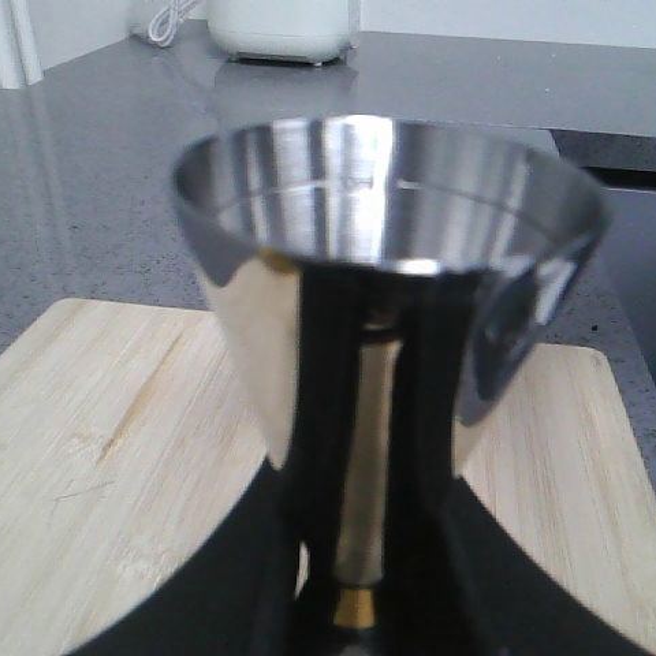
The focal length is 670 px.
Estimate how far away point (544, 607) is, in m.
0.067
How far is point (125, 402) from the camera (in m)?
0.283
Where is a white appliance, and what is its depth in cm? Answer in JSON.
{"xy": [294, 30], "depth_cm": 91.3}
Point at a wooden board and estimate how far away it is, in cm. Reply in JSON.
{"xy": [96, 451], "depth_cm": 25.7}
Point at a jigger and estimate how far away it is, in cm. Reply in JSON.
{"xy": [336, 279], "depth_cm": 5.3}
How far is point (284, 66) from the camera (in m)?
0.948
